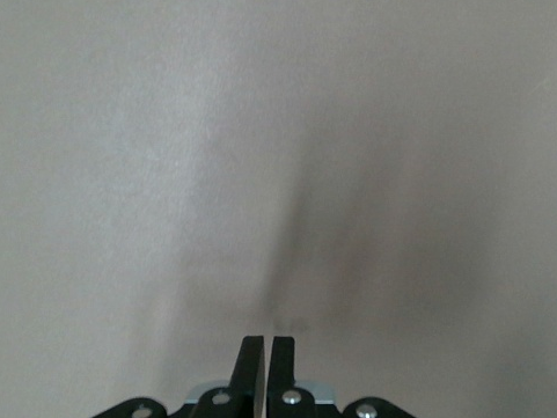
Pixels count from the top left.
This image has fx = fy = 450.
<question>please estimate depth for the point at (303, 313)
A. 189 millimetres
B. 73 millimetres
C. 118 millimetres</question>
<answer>A.</answer>
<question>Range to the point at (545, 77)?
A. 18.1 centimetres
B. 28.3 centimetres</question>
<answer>A.</answer>
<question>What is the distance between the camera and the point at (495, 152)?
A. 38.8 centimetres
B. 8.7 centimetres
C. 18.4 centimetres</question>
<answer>C.</answer>
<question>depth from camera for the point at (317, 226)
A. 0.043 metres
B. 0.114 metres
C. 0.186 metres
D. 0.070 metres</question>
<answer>C.</answer>
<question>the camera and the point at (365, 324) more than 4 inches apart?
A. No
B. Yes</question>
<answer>B.</answer>
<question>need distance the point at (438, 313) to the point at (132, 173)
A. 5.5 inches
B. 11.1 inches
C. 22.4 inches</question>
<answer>A.</answer>
